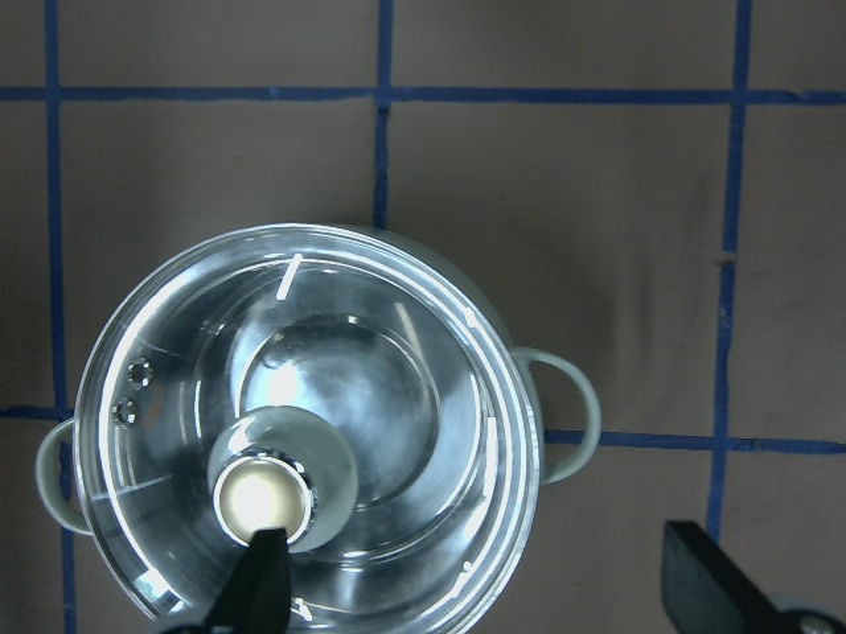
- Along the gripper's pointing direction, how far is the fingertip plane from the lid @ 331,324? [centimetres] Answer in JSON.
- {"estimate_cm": 24.7}
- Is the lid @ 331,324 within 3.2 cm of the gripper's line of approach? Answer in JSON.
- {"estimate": false}
